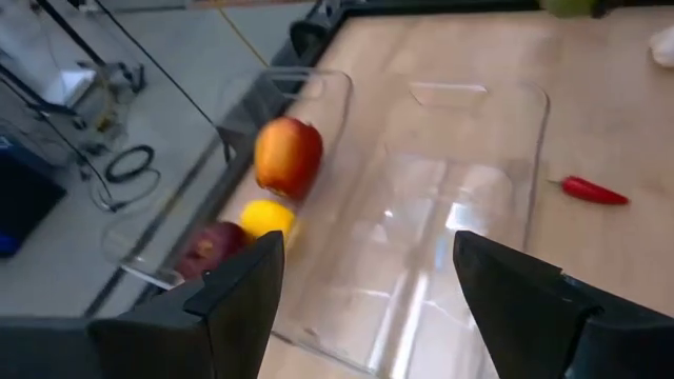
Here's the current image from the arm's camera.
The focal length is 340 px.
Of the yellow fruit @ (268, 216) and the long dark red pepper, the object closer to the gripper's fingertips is the yellow fruit.
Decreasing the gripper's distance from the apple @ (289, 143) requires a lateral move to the left.
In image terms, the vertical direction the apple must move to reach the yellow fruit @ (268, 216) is down.
